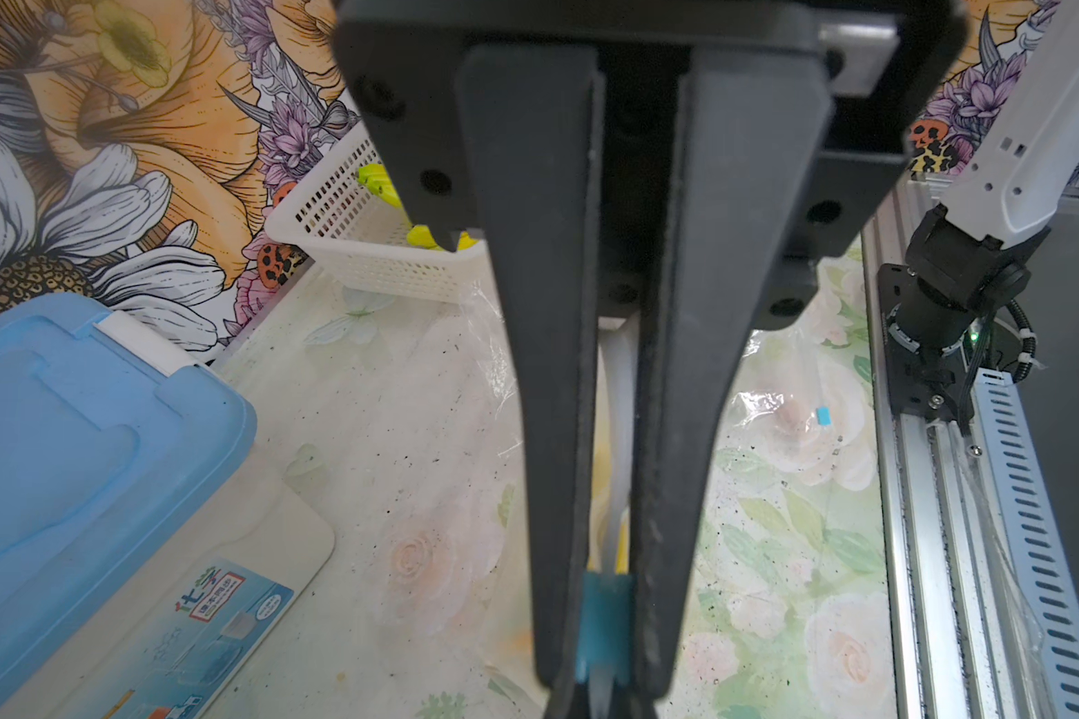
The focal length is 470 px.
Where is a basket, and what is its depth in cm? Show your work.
Position in the image: (334, 219)
Opposite edges: (309, 173), (439, 300)
Size in pixels = √((439 − 309)² + (300 − 173)²) = 182 px
Physical size ≈ 21.4 cm
Depth = focal length × physical size / size in pixels = 470 × 21.4 / 182 = 55.3 cm
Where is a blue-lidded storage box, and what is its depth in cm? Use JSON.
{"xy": [103, 435], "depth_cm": 26.8}
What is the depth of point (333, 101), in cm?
66.8
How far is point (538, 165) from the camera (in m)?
0.063
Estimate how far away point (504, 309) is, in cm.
6.6
